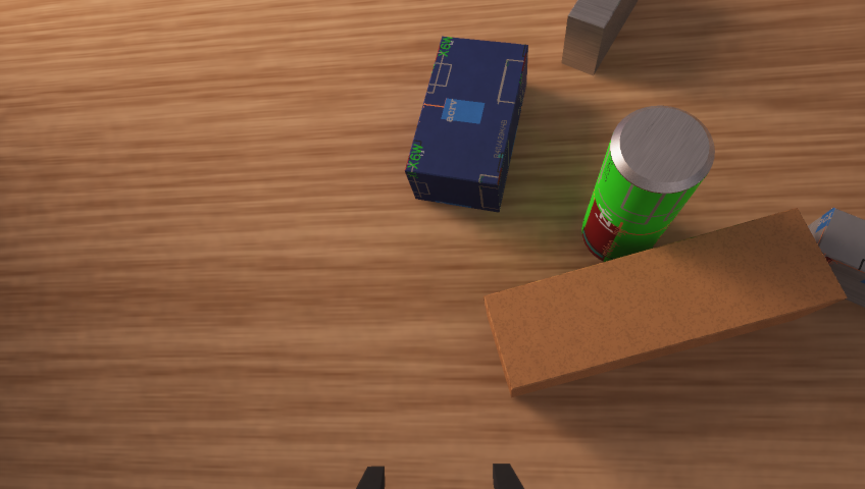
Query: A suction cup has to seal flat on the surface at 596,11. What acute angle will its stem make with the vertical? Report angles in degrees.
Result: 0 deg
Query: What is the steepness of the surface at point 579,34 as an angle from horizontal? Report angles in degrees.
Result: 90 deg
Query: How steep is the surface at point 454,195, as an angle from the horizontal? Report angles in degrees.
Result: 90 deg
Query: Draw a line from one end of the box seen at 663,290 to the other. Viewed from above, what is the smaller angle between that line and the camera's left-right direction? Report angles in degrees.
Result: 14 deg
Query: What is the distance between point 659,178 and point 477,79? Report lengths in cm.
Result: 18 cm
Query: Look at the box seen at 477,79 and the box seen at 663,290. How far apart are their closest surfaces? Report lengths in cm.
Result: 8 cm
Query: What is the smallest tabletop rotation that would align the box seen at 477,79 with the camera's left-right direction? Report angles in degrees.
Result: 77 deg
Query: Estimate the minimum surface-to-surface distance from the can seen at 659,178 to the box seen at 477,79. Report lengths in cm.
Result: 6 cm
